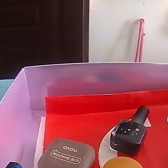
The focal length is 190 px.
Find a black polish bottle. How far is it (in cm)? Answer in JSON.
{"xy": [129, 136], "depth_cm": 19.3}
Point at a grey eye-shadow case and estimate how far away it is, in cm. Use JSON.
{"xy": [66, 162], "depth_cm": 16.6}
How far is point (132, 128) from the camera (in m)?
0.202
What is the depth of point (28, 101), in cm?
23.9
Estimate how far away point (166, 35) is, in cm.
111.9
